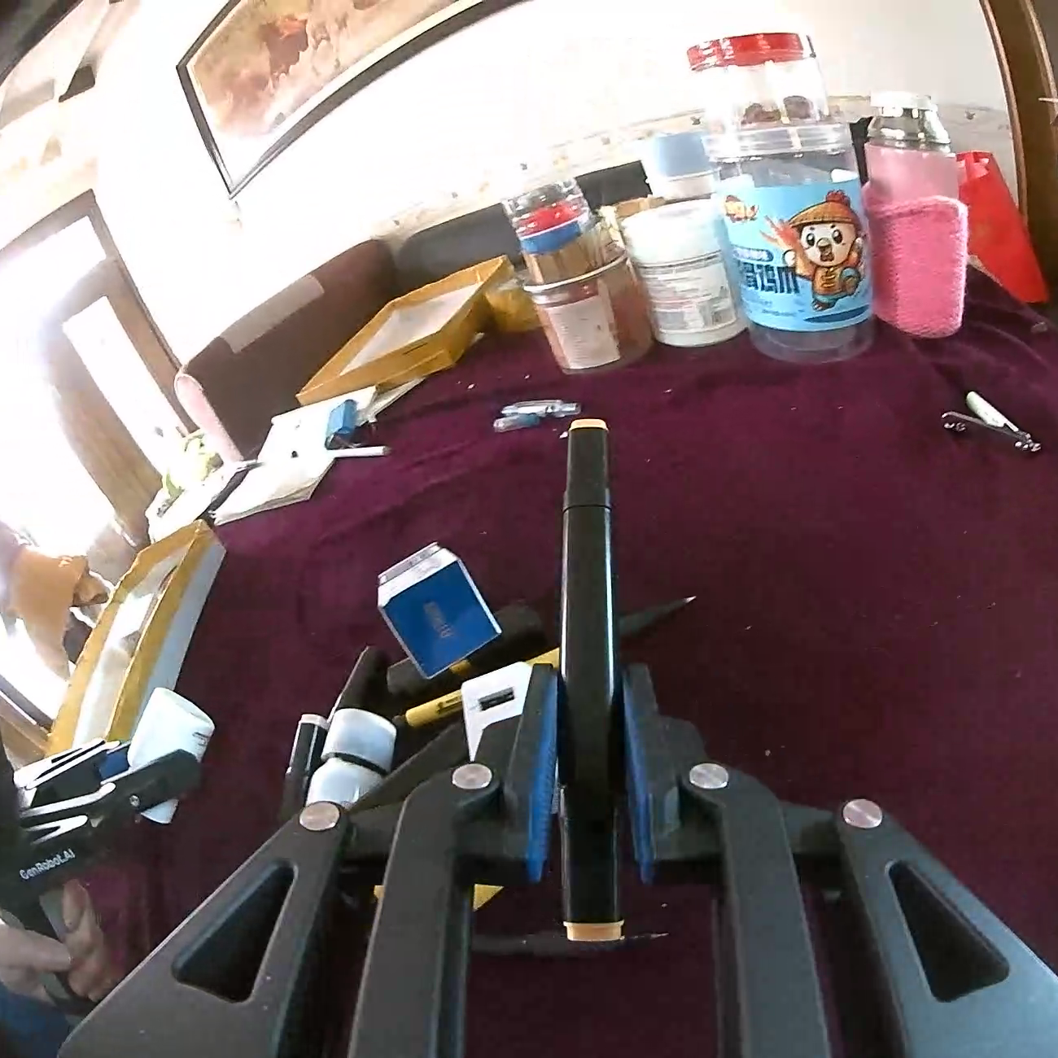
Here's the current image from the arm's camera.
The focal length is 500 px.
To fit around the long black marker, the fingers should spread 1.4 centimeters.
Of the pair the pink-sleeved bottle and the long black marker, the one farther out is the pink-sleeved bottle.
